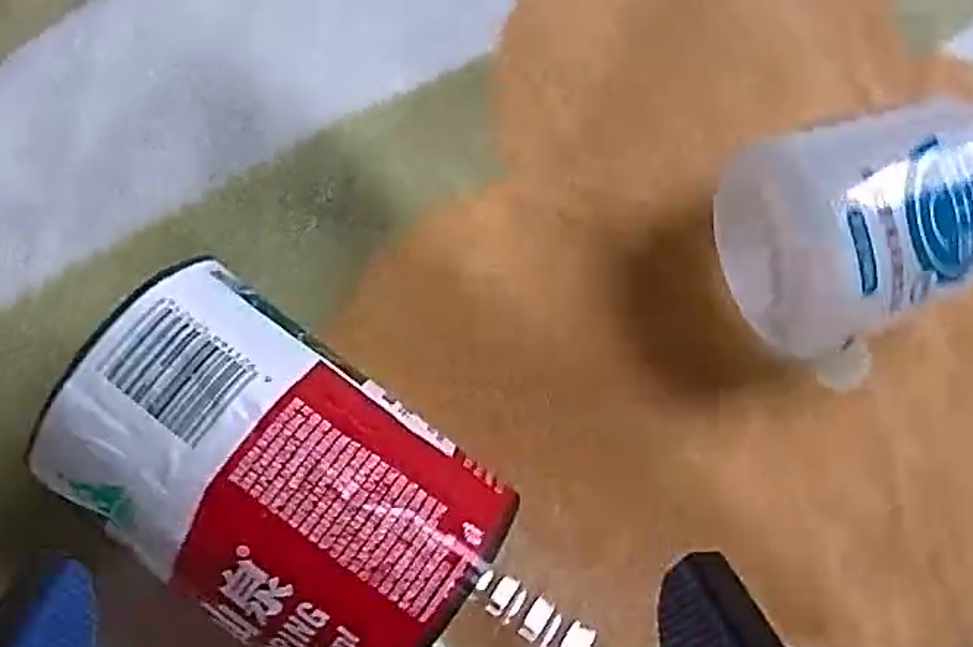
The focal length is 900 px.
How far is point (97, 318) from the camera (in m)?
0.210
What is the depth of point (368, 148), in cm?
22.3
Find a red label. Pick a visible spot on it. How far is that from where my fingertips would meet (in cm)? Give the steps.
Where the fingertips would meet: pixel (377, 581), depth ≈ 12.9 cm
Red label: pixel (339, 533), depth ≈ 15.0 cm
Forward = object depth − fingertip depth = 15.0 − 12.9 = 2.1 cm
Right of the fingertips ≈ -0.6 cm
Down from the fingertips ≈ -0.3 cm
Straight-line distance = √(forward² + right² + down²) = √(2.1² + (-0.6)² + (-0.3)²) = 2.2 cm
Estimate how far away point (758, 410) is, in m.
0.222
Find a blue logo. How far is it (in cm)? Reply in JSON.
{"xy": [957, 202], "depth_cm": 18.7}
